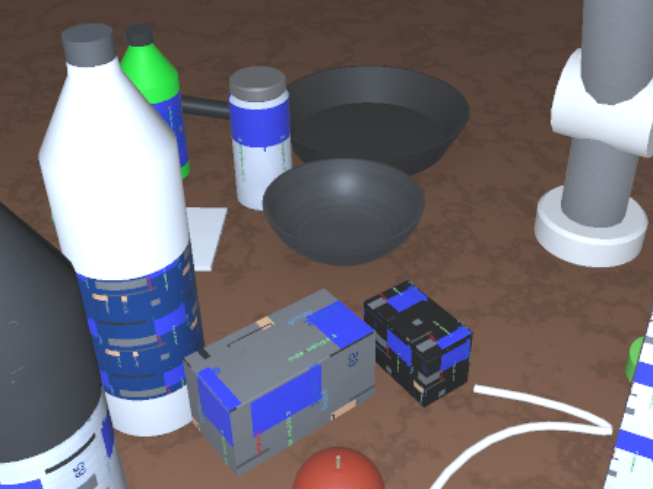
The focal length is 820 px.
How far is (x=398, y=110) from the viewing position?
1064 millimetres

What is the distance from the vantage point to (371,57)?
1209 millimetres

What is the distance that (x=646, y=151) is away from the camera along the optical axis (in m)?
0.716

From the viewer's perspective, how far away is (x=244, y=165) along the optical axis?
2.798 ft

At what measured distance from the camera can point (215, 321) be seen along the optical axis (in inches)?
29.45

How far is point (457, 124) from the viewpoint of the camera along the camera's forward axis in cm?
98.0

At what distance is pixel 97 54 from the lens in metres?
0.488

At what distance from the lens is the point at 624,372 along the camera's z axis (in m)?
0.687
